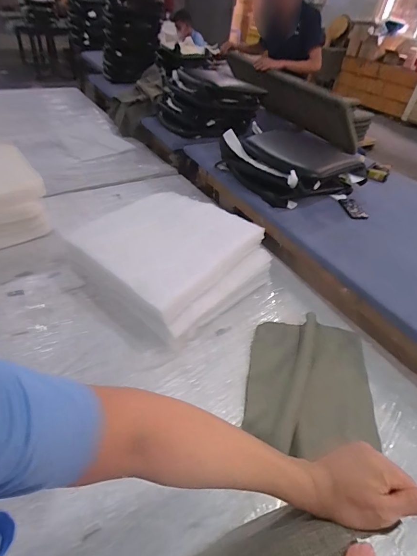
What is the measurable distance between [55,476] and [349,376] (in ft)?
2.977

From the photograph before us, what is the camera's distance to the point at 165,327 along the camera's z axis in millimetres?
970

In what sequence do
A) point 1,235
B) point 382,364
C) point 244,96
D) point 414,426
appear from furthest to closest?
point 244,96, point 1,235, point 382,364, point 414,426

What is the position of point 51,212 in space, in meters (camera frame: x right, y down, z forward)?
(-0.720, -0.302, 1.502)

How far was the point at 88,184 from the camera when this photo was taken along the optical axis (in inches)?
66.62

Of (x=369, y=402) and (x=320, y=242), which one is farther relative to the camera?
(x=320, y=242)

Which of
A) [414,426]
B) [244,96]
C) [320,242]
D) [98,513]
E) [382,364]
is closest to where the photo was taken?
[98,513]

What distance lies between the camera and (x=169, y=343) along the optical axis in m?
0.974

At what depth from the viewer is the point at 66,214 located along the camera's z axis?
150.6 cm

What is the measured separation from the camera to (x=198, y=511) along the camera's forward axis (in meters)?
0.701

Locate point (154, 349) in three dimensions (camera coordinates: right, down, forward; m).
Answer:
(-0.160, 0.212, 0.967)

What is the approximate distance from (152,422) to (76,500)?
1.665ft

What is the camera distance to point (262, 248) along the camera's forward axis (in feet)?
4.121

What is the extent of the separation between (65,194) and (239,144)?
0.861 meters

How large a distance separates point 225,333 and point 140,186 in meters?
1.059

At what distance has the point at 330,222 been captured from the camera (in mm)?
1432

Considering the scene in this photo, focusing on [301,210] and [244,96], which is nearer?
[301,210]

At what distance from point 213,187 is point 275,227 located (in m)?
0.494

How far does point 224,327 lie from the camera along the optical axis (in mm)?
1089

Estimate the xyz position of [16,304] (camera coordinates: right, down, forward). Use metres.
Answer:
(-0.643, 0.088, 1.081)

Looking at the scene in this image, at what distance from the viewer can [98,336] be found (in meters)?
0.999

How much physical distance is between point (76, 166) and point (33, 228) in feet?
2.379
